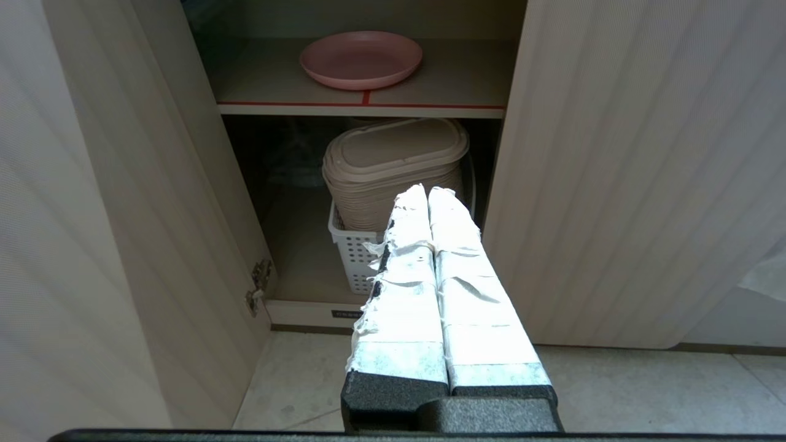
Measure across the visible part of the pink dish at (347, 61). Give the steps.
Actual size ≈ 19.2 cm
Opposite edges: (299, 61), (421, 61)
Size in pixels = 421 - 299 = 122 px
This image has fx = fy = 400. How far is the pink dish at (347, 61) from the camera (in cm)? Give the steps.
Distance = focal length · actual size / size in pixels = 400 · 19.2 / 122 = 63.0 cm
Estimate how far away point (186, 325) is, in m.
0.516
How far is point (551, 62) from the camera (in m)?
0.395
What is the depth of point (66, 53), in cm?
32.6
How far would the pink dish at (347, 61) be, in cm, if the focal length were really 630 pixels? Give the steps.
Distance = focal length · actual size / size in pixels = 630 · 19.2 / 122 = 99.1 cm
